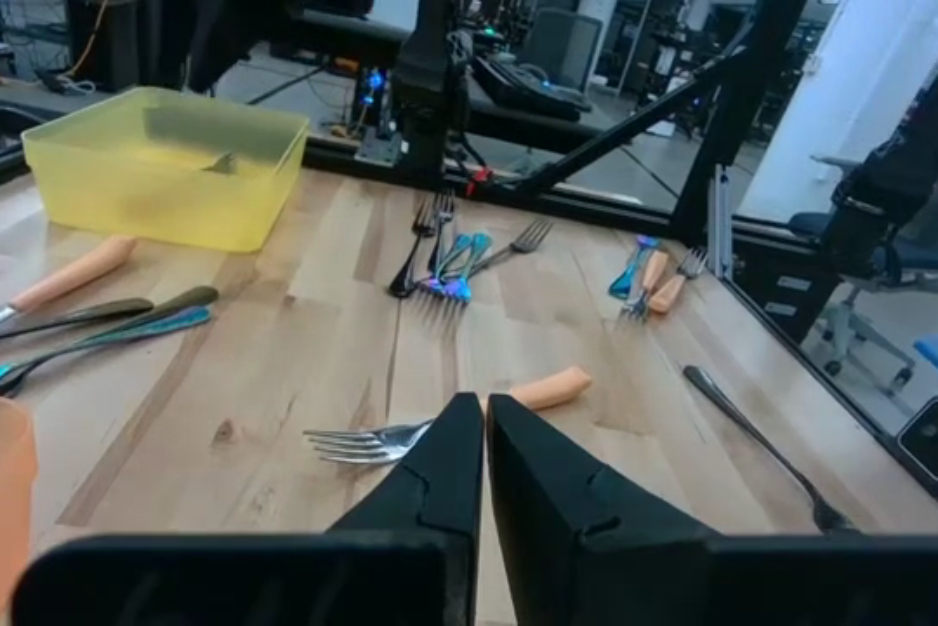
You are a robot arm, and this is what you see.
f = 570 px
how much further forward from the fingertips to the dark fork @ <400, 289>
35.2 centimeters

Do I correct left or right to get aligned with the dark fork @ <400, 289>?
left

Operator check: the thin dark utensil @ <832, 522> left or right of TCP?
right

Along the direction of approach, how far does the thin dark utensil @ <832, 522> lie ahead of the tips?
17.0 centimeters

For the hand to aim right at the thin dark utensil @ <832, 522>, up or down according to its camera?
down

